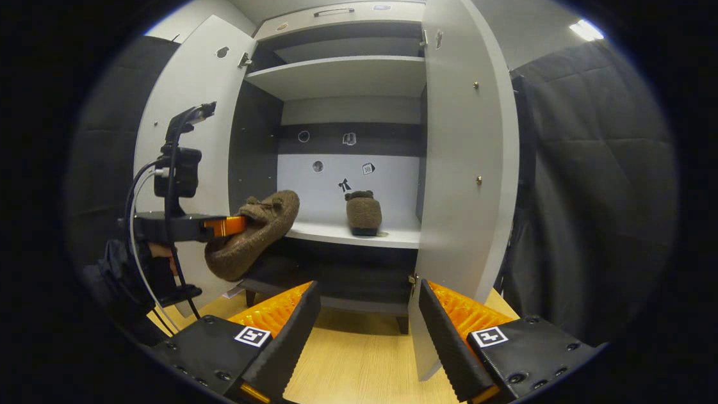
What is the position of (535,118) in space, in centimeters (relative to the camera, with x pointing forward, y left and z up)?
(64.9, -87.2, 47.3)

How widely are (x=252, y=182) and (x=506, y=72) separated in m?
0.626

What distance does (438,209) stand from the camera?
27.7 centimetres

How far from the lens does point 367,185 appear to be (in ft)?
2.156

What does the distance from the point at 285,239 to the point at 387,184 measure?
40.7 centimetres

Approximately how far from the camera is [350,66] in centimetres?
38.5

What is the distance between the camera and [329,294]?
44.8cm

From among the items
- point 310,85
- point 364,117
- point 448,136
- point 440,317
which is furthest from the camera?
point 364,117

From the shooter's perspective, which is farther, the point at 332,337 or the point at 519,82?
the point at 519,82

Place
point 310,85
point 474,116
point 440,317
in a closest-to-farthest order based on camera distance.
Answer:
point 440,317 → point 474,116 → point 310,85

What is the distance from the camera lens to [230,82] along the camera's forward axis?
1.128ft

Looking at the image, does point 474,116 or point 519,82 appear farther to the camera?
point 519,82

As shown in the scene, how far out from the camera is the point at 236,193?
474 mm

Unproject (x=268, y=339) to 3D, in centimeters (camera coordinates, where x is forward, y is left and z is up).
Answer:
(6.4, 4.1, -6.8)

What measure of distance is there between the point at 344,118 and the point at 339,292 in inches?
23.12

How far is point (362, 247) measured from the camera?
638mm

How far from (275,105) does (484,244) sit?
28.32 inches

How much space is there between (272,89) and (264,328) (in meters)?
0.673

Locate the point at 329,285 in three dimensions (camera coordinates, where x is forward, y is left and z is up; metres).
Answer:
(0.488, 0.079, -0.246)

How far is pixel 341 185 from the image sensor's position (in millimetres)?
669

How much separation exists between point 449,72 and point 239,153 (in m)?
0.514

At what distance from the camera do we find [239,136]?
1.475 ft

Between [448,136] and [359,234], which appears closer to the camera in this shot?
[448,136]
